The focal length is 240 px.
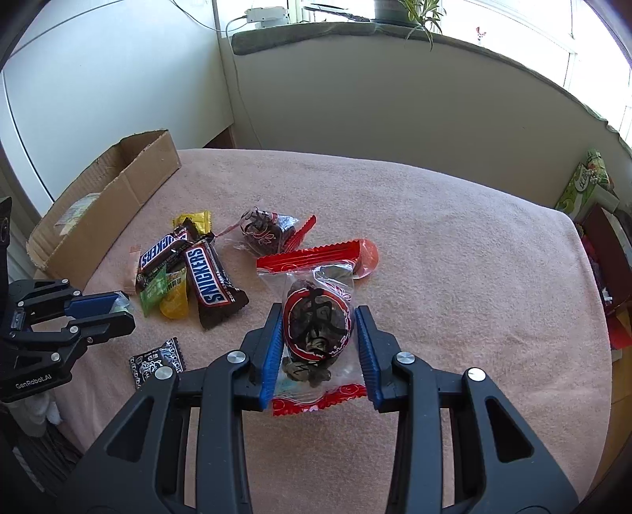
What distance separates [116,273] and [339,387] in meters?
0.246

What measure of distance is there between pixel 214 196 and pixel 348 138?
523 mm

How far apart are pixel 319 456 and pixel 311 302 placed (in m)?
0.096

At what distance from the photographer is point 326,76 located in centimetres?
53.0

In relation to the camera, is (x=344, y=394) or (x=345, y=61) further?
(x=345, y=61)

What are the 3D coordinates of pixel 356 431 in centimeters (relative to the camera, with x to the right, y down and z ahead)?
(2.3, 10.6, 11.0)

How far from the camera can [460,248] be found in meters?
0.190

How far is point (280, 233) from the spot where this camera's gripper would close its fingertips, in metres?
0.071

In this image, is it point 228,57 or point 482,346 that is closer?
point 482,346

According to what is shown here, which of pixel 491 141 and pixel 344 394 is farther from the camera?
pixel 491 141

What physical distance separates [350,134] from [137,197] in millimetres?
582

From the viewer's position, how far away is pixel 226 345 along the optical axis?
152 millimetres

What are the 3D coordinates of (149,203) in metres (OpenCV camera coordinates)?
(-0.223, -0.061, 0.263)

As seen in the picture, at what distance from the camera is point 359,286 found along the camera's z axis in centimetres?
17.6

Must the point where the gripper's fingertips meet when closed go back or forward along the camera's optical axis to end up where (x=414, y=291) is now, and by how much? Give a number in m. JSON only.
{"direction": "forward", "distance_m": 0.040}

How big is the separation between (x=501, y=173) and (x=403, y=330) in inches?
28.17

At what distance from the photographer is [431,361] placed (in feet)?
0.438

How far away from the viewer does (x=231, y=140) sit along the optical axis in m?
0.781

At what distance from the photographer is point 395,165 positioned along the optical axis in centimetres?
27.2

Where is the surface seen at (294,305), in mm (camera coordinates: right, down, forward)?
(-10, 25, 107)

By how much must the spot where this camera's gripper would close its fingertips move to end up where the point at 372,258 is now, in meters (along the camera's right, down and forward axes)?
(0.040, -0.029, 0.049)

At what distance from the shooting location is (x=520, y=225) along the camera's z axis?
0.202 meters

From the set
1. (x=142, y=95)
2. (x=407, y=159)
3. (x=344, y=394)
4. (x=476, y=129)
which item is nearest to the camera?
(x=344, y=394)

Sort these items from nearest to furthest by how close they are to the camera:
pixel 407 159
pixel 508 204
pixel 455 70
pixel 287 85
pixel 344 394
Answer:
1. pixel 344 394
2. pixel 508 204
3. pixel 455 70
4. pixel 287 85
5. pixel 407 159

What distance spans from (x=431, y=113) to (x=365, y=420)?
67.5 centimetres

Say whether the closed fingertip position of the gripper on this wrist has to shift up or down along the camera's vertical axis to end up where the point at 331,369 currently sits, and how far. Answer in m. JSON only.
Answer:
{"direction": "down", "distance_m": 0.018}

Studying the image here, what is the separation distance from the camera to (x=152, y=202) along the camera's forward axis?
0.263 meters
